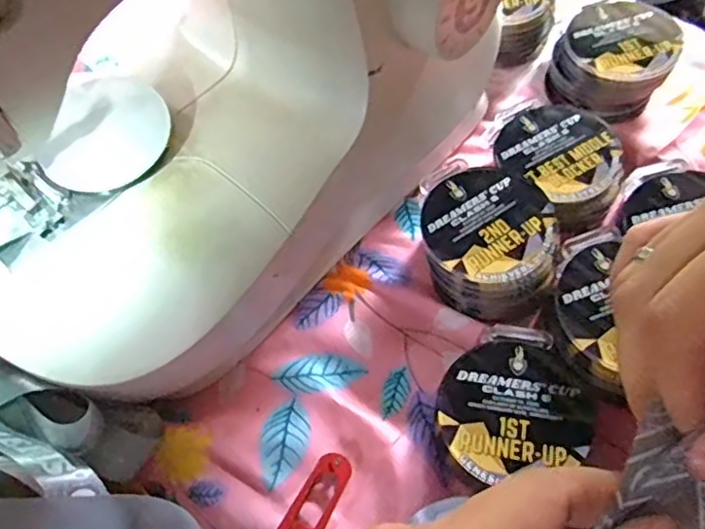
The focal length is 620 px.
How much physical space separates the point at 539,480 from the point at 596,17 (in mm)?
369

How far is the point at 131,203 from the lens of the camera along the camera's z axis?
0.328 meters

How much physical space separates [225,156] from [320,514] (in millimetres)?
198

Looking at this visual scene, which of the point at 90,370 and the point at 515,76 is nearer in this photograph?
the point at 90,370

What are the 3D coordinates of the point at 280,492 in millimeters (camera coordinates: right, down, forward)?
(-38, 120, 326)

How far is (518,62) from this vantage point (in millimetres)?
474

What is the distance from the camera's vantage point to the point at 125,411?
329 millimetres

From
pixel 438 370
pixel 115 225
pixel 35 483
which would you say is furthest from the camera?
pixel 438 370

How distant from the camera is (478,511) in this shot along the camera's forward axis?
0.155 m

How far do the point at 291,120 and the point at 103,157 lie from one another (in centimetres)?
10.4

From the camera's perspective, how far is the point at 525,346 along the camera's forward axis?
32.9 cm

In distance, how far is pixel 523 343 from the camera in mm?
330

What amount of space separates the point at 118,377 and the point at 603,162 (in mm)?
298

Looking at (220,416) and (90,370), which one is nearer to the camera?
(90,370)

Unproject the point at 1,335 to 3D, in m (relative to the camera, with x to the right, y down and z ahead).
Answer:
(-0.169, 0.034, 0.299)

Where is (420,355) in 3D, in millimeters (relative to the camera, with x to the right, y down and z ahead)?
(39, 53, 361)

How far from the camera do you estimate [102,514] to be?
290 mm

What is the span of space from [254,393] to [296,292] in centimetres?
6.6

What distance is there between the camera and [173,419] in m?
0.338

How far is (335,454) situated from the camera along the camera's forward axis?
328 mm

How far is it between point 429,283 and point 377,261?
37mm

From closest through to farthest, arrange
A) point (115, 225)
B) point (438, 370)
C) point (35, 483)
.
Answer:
point (35, 483)
point (115, 225)
point (438, 370)

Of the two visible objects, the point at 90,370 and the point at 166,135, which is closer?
the point at 90,370
